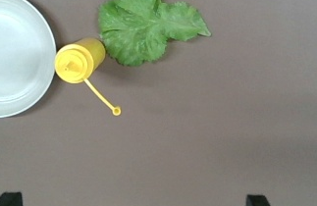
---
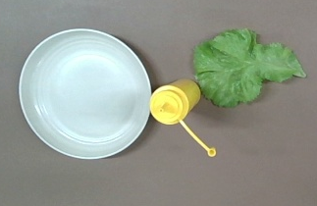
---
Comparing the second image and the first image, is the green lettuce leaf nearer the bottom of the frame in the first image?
no
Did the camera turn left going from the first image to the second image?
yes
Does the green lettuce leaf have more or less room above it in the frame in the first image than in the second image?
less
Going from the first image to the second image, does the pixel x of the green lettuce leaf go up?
yes
